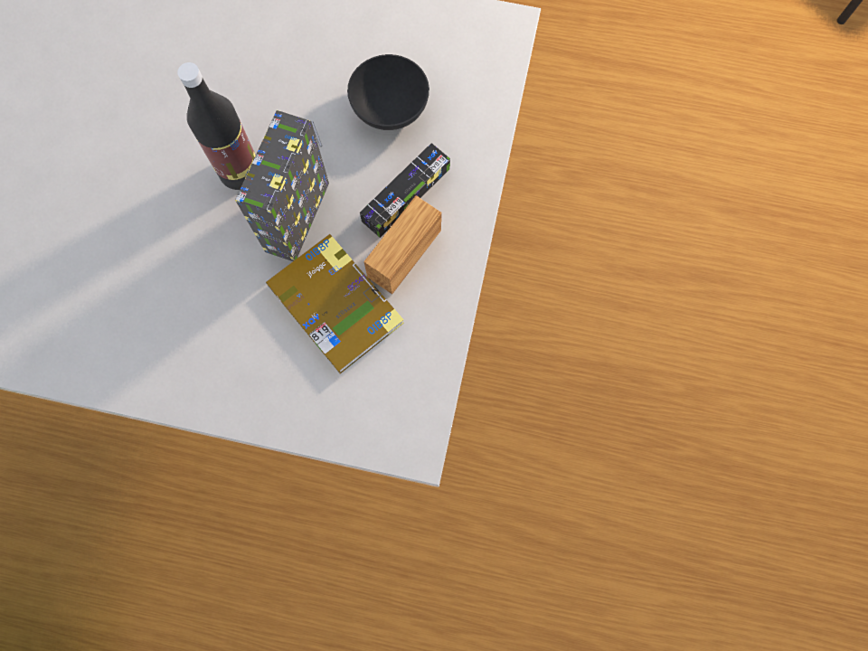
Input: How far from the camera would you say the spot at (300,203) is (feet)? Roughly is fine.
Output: 4 ft
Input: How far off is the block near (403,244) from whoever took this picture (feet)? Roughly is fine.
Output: 4 ft
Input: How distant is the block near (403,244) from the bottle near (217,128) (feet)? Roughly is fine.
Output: 1 ft
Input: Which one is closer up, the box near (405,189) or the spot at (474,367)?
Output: the box near (405,189)
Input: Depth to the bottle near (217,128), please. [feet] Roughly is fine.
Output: 4 ft
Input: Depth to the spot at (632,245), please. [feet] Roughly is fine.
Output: 7 ft
